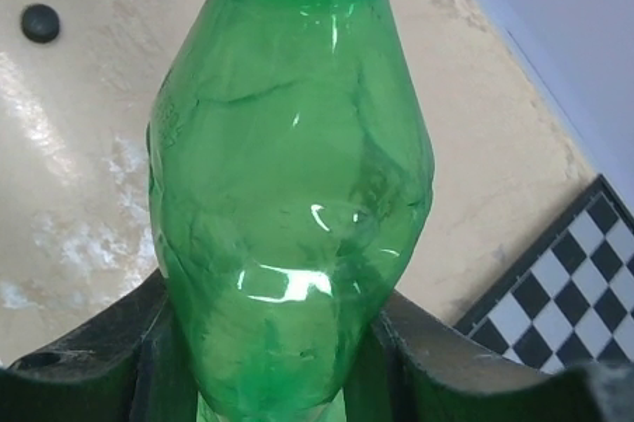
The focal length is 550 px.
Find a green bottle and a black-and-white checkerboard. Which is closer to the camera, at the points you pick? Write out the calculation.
Green bottle: at (289, 149), depth ~ 8.5 cm
Black-and-white checkerboard: at (592, 295), depth ~ 54.7 cm
Depths: 8.5 < 54.7
Answer: green bottle
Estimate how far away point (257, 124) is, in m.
0.084
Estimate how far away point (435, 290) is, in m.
0.509
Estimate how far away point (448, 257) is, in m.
0.523
